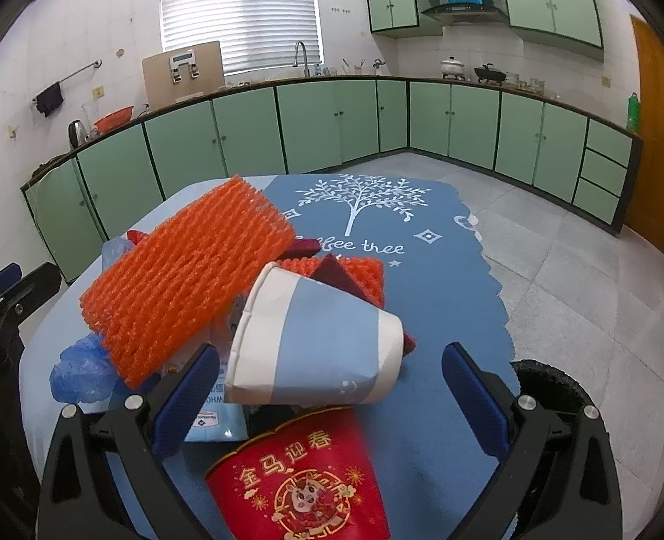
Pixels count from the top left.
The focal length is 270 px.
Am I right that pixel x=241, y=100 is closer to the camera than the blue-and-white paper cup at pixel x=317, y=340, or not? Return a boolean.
False
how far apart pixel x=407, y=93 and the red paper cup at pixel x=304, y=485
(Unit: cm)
Around 273.4 cm.
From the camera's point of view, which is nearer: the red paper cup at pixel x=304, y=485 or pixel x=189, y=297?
The red paper cup at pixel x=304, y=485.
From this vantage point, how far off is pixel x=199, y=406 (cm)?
Around 8.6 cm.
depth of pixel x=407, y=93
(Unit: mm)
Around 2066 mm.
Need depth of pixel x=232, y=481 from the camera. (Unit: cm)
Around 9.8 cm.
